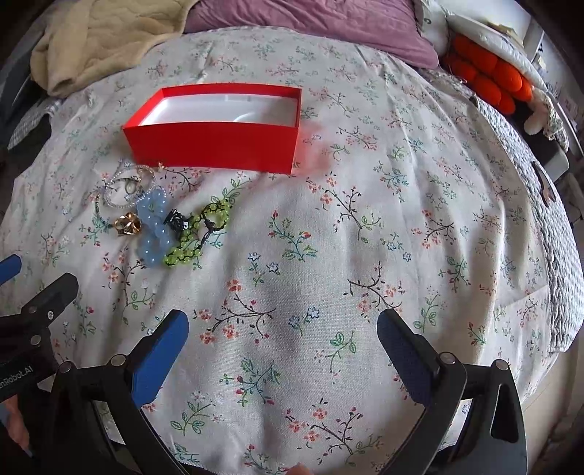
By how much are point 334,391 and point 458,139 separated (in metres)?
0.45

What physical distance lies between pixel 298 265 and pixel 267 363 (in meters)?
0.08

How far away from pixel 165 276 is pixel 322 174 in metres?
0.17

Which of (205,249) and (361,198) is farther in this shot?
(361,198)

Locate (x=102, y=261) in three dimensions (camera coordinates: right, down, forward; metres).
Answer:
(-0.176, 0.014, 0.162)

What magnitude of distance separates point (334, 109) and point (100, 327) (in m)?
0.38

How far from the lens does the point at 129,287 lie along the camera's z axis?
0.15 metres

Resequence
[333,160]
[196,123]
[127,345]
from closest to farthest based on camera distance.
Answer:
[127,345] < [196,123] < [333,160]

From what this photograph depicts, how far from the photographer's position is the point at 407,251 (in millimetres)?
192

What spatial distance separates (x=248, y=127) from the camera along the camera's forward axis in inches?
6.77

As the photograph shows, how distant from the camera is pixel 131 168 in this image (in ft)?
0.68

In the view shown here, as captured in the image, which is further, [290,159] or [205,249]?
[290,159]

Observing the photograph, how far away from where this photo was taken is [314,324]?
6.22 inches

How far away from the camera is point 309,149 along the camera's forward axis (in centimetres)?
23.7

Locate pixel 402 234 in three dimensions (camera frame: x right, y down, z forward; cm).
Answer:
(11.5, -1.3, 20.1)

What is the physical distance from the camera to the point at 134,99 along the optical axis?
26.6 cm

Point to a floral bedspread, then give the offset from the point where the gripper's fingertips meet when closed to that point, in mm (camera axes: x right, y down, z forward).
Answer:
(365, 227), offset (73, -55, 71)

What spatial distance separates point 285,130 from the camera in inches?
6.86
